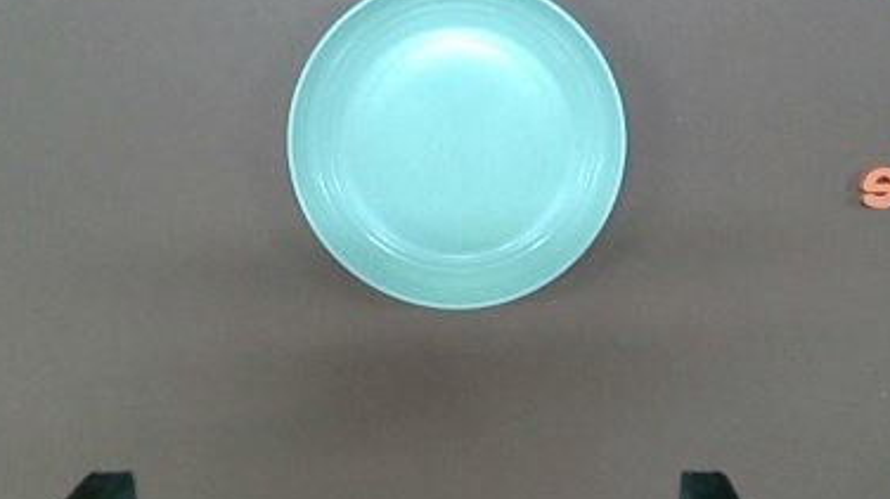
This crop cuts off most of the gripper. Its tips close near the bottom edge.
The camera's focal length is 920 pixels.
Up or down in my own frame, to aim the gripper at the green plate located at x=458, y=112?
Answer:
up
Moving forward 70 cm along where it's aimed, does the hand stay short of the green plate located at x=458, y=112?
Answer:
no
